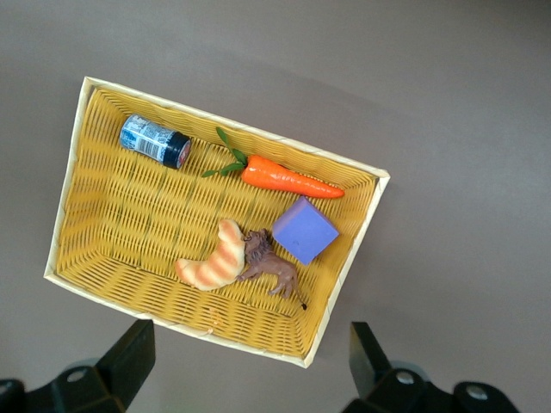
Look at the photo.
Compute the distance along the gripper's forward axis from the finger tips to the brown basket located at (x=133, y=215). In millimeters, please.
About 333 mm along the axis.
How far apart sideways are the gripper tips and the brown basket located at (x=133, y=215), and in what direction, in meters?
It's 0.200 m to the left.
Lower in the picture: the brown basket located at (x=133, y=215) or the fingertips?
In the picture, the fingertips appear lower than the brown basket located at (x=133, y=215).
